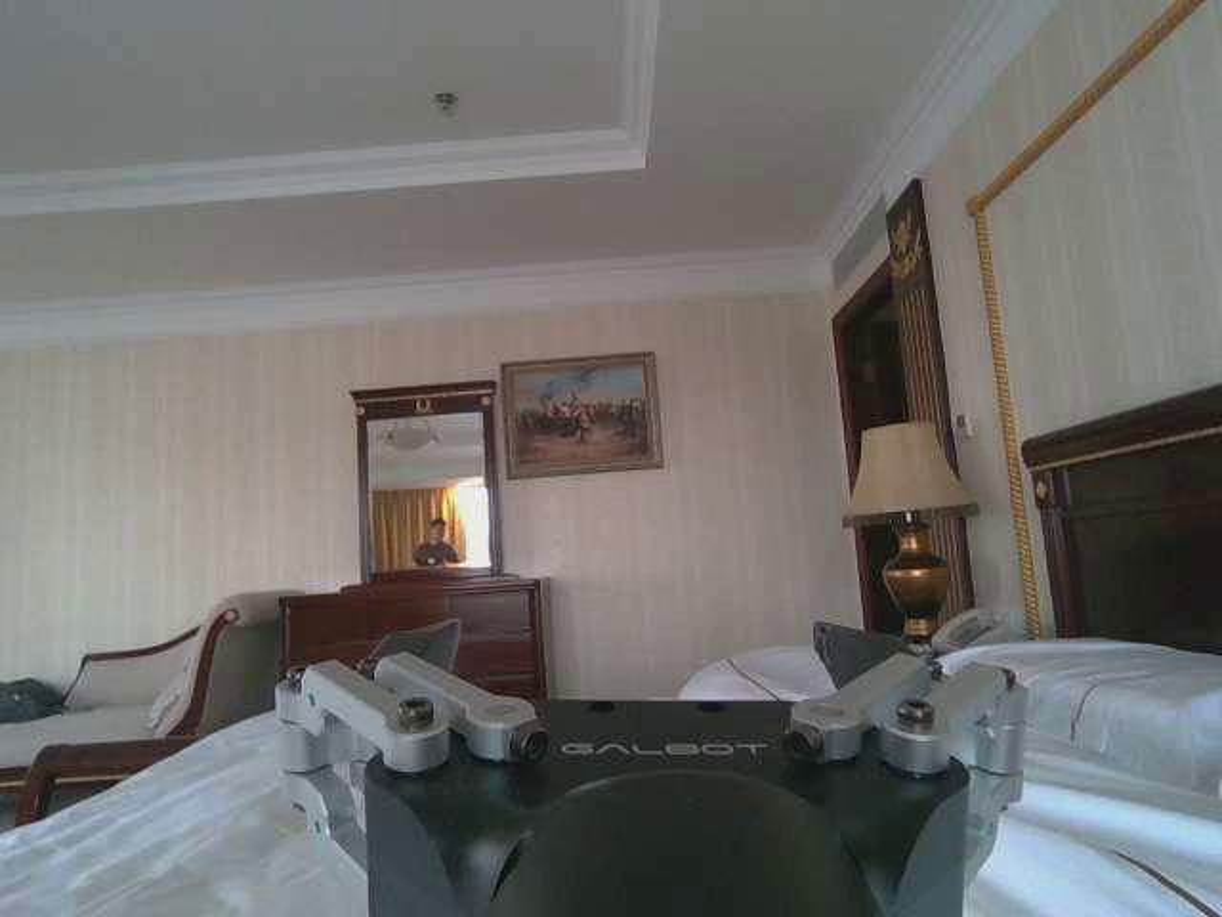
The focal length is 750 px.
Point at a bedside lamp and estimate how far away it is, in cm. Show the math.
Position in the image: (905, 478)
Endpoints: (866, 430), (948, 586)
Size in pixels = √((948 - 866)² + (586 - 430)²) = 176 px
Actual size ≈ 56.0 cm
Distance from the camera = focal length × actual size / size in pixels = 750 × 56.0 / 176 = 238.6 cm
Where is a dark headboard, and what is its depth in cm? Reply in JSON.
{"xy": [1127, 482], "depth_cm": 165.2}
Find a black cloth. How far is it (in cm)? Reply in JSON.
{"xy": [27, 698], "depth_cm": 333.2}
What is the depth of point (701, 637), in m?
3.591
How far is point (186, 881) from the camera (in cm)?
81.4
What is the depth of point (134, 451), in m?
3.742
